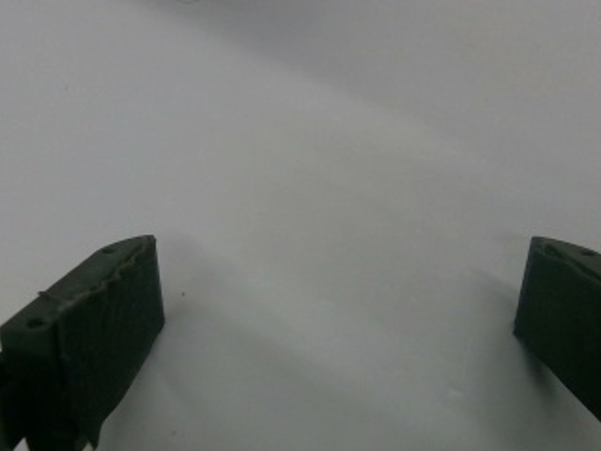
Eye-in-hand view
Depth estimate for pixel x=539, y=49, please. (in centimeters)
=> 14.5 centimeters
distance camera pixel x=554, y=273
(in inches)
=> 2.9 inches
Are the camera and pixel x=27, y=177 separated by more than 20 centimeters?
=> nope
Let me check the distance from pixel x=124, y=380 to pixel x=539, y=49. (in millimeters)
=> 165 millimeters
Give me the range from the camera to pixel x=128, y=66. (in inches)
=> 5.5 inches
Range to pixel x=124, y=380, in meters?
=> 0.072 meters
